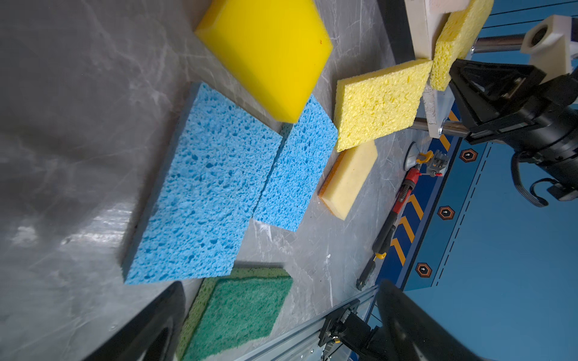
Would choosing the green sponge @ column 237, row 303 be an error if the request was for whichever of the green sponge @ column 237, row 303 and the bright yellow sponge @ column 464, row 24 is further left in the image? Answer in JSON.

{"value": "no"}

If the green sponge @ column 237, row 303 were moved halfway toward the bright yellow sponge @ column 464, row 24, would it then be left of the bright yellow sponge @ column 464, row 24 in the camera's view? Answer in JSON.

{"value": "yes"}

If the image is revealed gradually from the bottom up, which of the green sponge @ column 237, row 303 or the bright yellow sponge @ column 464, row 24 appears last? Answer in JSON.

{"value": "the bright yellow sponge"}

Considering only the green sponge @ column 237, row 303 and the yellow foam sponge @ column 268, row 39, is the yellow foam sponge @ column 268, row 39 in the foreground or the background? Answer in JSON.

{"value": "the foreground"}

